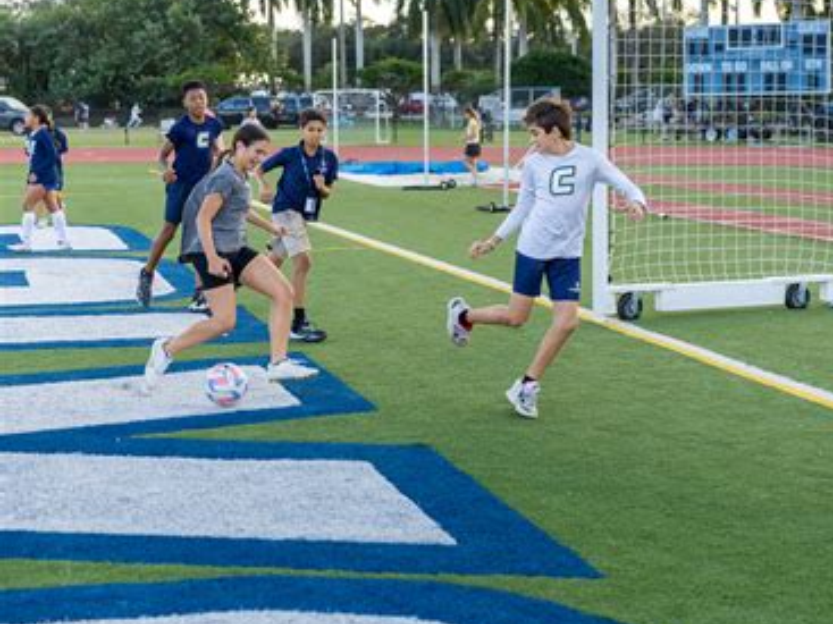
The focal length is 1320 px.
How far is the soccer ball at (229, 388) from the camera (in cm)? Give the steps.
Endpoints: (225, 362), (225, 407)
Real size ≈ 26.5 cm
Apparent size = 407 - 362 = 45 px
Depth = focal length × real size / apparent size = 1320 × 26.5 / 45 = 777.3 cm
